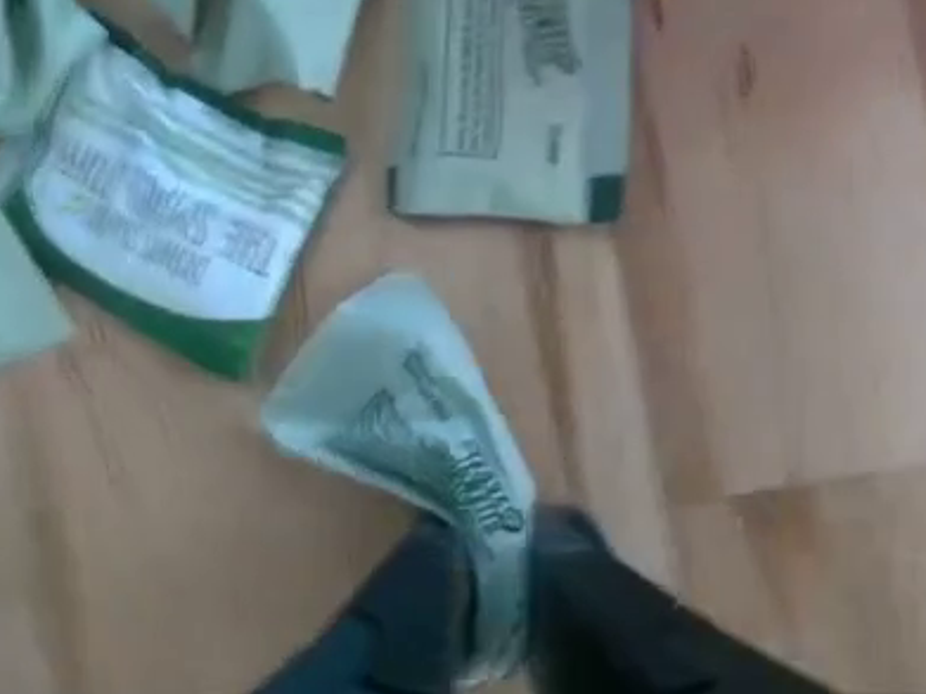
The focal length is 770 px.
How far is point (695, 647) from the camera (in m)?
0.067
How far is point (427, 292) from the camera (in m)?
0.104
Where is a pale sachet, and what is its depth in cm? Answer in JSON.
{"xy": [510, 152], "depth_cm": 10.2}
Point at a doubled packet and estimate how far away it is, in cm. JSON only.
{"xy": [171, 188], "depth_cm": 10.3}
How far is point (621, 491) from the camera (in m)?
0.105
